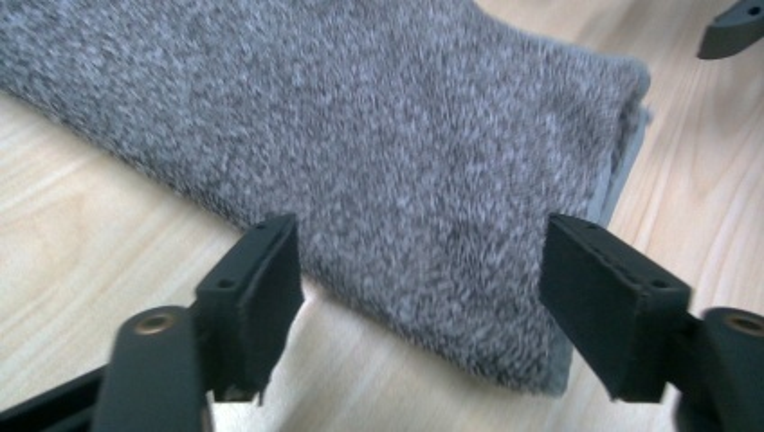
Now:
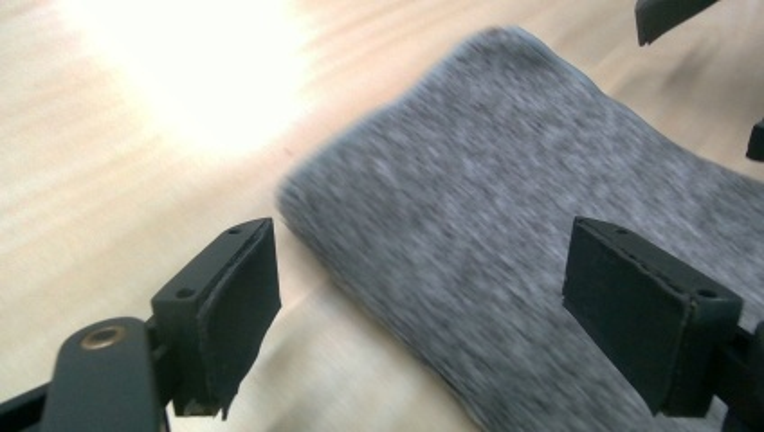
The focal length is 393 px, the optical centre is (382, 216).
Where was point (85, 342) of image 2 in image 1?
on the gripper
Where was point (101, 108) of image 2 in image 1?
out of view
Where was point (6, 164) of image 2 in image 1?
out of view
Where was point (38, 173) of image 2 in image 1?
out of view
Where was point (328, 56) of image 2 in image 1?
out of view
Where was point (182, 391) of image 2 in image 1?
on the gripper
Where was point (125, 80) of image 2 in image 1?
out of view
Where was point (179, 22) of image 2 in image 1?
out of view
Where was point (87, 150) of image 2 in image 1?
out of view
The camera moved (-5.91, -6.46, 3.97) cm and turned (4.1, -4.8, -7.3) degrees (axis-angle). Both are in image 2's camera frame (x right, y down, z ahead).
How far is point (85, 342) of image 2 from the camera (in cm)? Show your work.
Same point in image 1: it moves with the camera, so can't triangulate
Depth by eye ≈ 5.9 cm
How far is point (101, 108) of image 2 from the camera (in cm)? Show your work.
Same point in image 1: out of view, so can't triangulate
Depth by eye ≈ 16.4 cm
